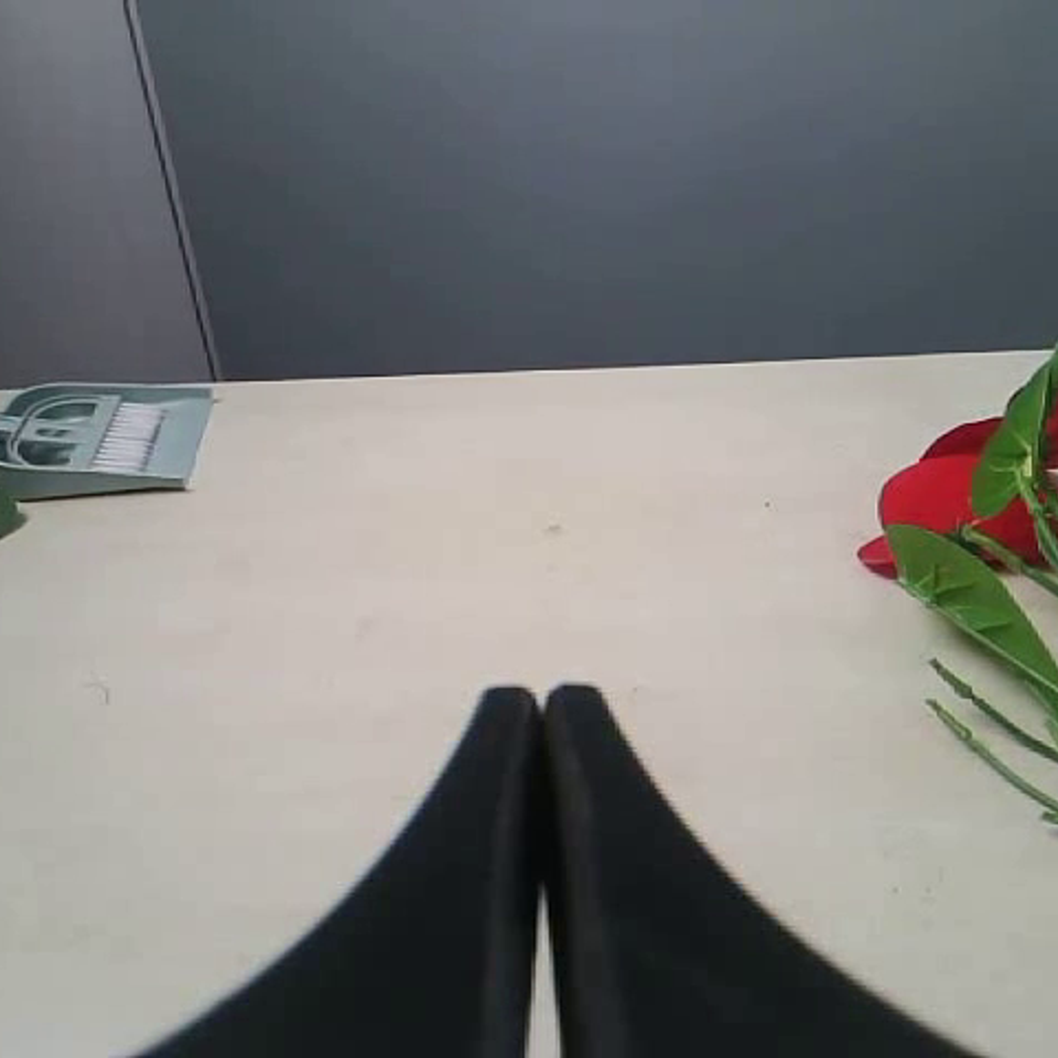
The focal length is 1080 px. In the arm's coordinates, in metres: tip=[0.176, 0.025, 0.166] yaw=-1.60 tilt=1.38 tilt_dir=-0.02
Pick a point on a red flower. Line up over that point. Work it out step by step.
Red flower: pixel (995, 497)
Going straight down, the gripper lands: below the picture
Error right in the picture ≈ 0.182 m
Error up in the picture ≈ 0.289 m
Picture right, in the arm's axes = (cos(yaw), sin(yaw)) = (cos(-1.60), sin(-1.60)) = (-0.029, -1.000)
Picture up, in the arm's axes = (-sin(yaw), cos(yaw)) = (1.000, -0.029)
Move = error right * picture right + error up * picture up = 0.182 * (-0.029, -1.000) + 0.289 * (1.000, -0.029) = (0.284, -0.190) m
Goal = tip + move = (0.176, 0.025) + (0.284, -0.190) = (0.460, -0.165) m
Length of the move = sqrt(0.284^2 + (-0.190)^2) = 0.342 m
Lined up to begin with (within 0.02 m)? 0.342 >= 0.02, so no
